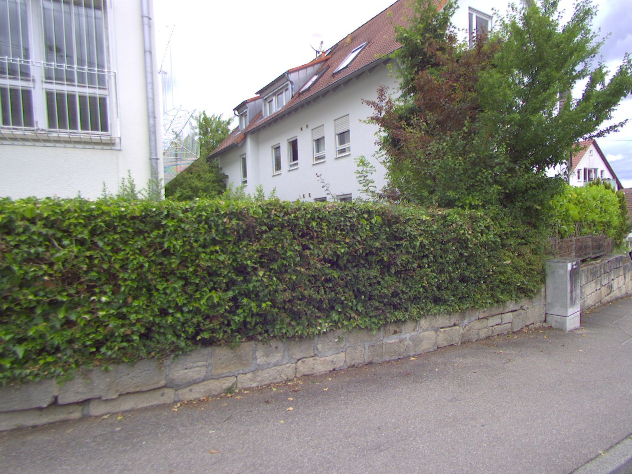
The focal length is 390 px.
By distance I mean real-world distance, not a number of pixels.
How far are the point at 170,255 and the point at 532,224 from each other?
5.50m

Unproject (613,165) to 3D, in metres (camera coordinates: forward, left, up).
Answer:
(39.80, -30.57, 7.03)

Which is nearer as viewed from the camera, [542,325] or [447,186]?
[447,186]

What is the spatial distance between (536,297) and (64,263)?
6.37m

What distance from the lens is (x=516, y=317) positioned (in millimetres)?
5841

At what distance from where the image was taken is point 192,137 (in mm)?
6609

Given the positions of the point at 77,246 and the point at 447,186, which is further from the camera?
the point at 447,186

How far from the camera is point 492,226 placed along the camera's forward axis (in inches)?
210

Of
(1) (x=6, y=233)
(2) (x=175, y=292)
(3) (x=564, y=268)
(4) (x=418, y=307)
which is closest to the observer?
(1) (x=6, y=233)

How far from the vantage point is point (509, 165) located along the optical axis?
5.66m

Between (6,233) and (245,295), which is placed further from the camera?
(245,295)

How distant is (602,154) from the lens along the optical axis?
130 feet

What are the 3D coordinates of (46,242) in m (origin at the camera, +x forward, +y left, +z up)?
(2.75, 1.87, -0.04)

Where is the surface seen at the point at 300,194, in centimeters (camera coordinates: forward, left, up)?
(1705, 66, 178)

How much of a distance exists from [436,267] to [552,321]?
9.67 ft

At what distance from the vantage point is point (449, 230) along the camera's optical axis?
16.1 feet

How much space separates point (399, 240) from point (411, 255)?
278 millimetres

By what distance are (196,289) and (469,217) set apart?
3.62 m

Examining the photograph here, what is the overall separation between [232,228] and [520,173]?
15.1 ft

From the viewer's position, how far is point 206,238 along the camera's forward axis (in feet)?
10.4

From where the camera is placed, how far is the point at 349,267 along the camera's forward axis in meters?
4.12

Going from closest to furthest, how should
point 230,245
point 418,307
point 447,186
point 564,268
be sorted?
point 230,245, point 418,307, point 447,186, point 564,268

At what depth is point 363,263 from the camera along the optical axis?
4187mm
